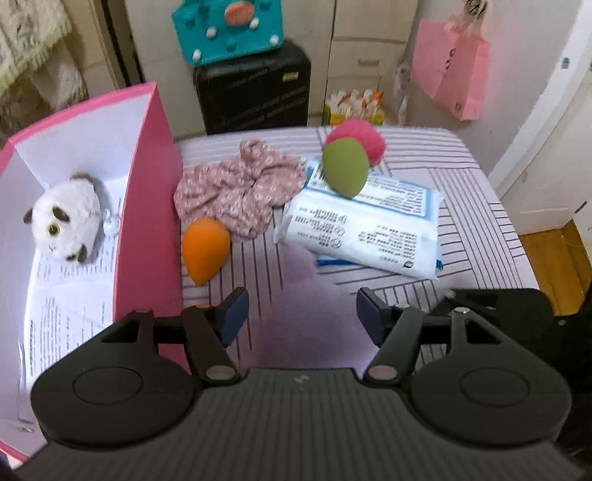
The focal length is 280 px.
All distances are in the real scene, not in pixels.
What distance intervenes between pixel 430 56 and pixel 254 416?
1014mm

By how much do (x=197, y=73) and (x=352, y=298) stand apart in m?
0.78

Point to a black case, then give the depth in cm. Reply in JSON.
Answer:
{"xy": [255, 92], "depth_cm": 76.2}

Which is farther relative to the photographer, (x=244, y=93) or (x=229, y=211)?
(x=244, y=93)

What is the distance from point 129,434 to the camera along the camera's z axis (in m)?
0.03

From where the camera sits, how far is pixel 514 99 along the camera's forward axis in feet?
1.70

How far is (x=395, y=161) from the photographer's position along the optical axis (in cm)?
31.4

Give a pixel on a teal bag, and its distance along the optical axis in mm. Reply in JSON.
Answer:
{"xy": [229, 29], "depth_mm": 607}

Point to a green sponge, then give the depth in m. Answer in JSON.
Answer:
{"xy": [346, 166], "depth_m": 0.225}

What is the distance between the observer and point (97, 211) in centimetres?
21.6

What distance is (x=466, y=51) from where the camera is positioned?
570 mm

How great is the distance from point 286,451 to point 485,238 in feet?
1.04

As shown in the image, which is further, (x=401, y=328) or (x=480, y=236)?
(x=480, y=236)

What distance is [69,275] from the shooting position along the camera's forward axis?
208mm

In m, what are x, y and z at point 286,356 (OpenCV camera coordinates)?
(-0.009, 0.098, 0.196)

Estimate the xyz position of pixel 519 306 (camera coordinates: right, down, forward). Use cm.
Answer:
(14.3, 5.1, 13.2)

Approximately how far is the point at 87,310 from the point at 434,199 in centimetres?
34.3

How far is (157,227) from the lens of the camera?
0.18m

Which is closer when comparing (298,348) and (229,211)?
(298,348)

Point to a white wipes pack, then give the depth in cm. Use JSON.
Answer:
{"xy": [370, 221], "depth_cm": 22.6}

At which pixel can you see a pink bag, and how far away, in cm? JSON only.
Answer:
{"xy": [451, 77], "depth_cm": 66.7}

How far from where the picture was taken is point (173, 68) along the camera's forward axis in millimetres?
793

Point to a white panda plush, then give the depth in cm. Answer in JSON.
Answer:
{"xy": [66, 218], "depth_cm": 17.8}
